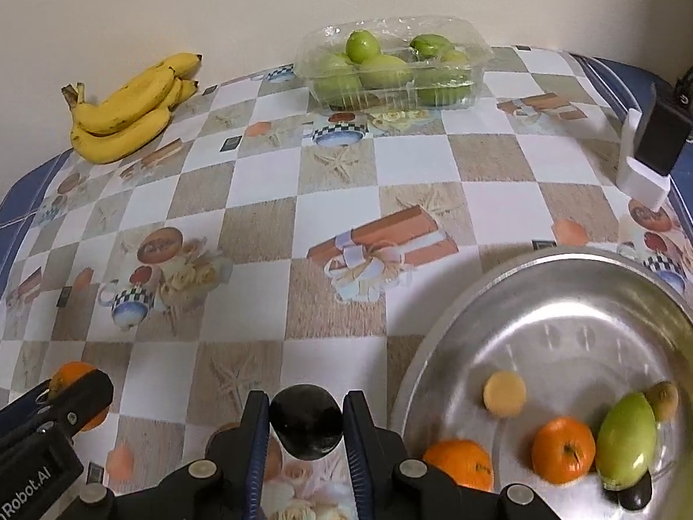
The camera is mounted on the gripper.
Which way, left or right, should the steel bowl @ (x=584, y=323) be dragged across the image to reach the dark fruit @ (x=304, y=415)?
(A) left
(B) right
A
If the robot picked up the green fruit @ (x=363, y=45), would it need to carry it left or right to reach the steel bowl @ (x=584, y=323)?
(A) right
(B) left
A
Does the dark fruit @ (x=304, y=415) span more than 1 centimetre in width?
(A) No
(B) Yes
B
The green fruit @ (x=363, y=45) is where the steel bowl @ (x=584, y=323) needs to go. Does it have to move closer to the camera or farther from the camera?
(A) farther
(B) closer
A
